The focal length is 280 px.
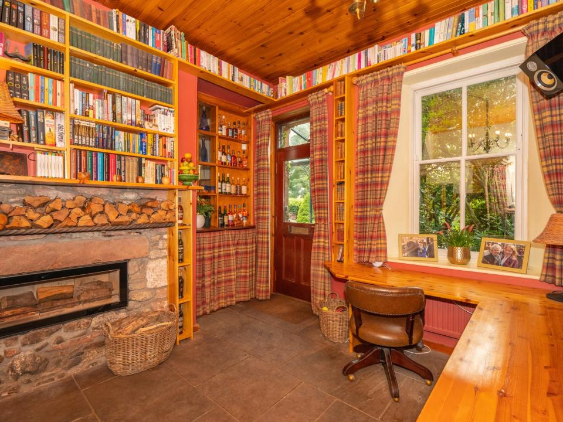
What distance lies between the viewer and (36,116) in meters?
2.01

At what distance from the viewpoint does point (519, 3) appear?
7.23ft

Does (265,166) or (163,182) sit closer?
(163,182)

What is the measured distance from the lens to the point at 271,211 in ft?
13.6

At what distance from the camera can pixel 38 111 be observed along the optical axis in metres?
2.02

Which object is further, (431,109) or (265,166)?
(265,166)

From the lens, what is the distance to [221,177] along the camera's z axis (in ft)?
12.9

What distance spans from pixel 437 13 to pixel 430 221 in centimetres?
199

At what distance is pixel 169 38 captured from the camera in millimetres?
2723

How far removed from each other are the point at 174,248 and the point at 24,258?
3.53ft

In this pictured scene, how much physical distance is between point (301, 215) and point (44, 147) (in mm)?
2817

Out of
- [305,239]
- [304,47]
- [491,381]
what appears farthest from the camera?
[305,239]

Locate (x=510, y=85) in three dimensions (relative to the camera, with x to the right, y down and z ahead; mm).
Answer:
(2066, -1130, 2543)

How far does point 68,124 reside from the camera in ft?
6.89

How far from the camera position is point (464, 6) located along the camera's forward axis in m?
2.54

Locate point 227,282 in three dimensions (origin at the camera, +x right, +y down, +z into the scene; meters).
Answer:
(-0.72, 0.95, 3.72)

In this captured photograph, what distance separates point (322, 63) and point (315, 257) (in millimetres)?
2462

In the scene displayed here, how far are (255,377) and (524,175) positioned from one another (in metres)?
2.82

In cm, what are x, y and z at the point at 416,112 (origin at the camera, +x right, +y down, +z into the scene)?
(146, -106, 305)

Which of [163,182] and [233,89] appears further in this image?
[233,89]

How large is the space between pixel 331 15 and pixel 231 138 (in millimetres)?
1978

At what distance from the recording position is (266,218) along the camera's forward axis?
4.01 metres

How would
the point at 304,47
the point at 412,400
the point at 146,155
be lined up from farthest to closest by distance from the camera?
the point at 304,47
the point at 146,155
the point at 412,400
